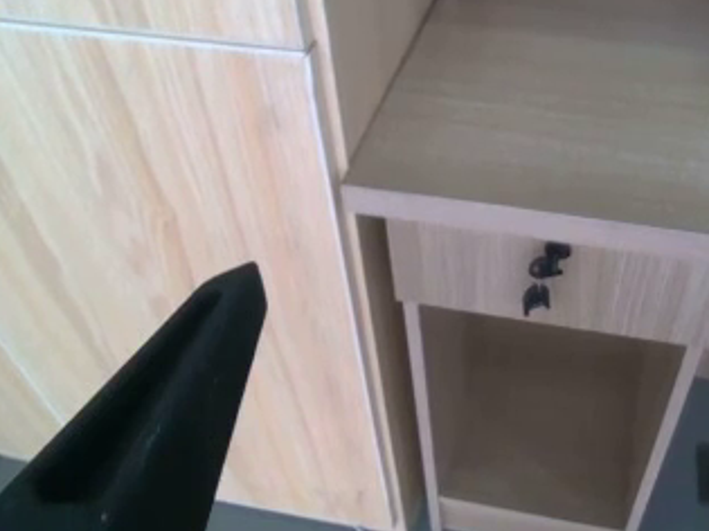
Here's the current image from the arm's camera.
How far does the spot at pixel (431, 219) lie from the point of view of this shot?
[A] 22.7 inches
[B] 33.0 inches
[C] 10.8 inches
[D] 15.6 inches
A
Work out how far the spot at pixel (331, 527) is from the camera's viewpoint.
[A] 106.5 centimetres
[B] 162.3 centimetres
A
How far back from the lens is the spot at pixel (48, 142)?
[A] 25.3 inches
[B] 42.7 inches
A
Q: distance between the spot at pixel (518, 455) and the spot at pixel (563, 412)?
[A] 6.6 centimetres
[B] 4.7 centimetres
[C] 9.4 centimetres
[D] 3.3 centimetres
C
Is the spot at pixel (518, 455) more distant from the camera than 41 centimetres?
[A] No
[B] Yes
B
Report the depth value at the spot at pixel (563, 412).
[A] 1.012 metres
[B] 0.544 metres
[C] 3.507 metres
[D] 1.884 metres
A
